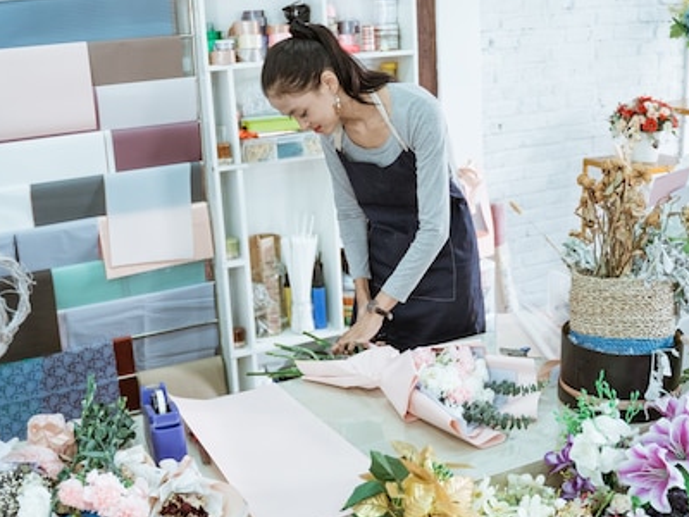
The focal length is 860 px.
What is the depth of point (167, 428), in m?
1.485
